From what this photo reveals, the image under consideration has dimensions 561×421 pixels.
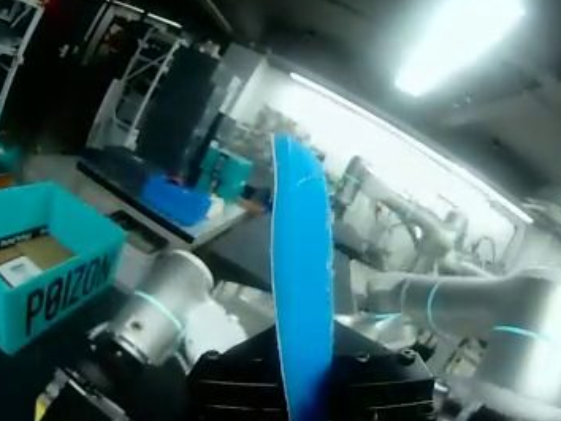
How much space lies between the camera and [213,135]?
2.10m

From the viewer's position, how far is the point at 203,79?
1781mm

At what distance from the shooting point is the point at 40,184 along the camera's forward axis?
2.331ft

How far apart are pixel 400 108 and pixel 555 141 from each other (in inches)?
108.70

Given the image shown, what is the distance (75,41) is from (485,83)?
17.038ft

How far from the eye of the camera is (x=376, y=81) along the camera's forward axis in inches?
206.96

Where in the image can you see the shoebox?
[22, 265]

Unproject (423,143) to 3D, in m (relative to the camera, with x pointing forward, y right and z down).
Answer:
(5.363, 2.477, -1.171)

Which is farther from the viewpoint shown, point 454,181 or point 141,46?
point 454,181

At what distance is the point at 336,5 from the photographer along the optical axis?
362.6 cm

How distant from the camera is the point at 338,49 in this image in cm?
495.4

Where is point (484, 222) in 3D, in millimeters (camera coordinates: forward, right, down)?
(5256, 3659, 233)

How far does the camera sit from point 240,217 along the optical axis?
2.13 metres

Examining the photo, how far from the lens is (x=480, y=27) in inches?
76.07

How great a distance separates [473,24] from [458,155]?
12.380 feet

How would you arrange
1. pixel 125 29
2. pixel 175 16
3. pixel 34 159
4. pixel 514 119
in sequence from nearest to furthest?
pixel 34 159
pixel 514 119
pixel 125 29
pixel 175 16

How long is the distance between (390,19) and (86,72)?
3.92 metres

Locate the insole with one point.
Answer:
(303, 271)

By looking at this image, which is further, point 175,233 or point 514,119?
point 514,119
